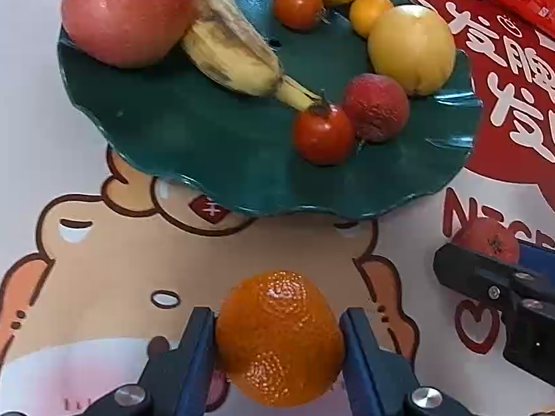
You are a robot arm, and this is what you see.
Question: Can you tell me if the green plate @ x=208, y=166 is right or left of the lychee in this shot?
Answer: left

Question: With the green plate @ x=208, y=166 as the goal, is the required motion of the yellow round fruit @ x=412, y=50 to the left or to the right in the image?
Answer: left

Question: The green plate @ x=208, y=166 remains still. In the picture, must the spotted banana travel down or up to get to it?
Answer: down

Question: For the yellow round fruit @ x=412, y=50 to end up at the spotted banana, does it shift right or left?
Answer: left

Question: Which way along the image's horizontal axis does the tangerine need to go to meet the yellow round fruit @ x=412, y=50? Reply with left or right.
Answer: right

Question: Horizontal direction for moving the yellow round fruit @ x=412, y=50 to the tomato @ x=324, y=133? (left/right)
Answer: left

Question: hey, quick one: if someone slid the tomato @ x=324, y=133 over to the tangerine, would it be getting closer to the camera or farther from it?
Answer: closer

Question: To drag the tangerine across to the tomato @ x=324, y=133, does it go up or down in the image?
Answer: up

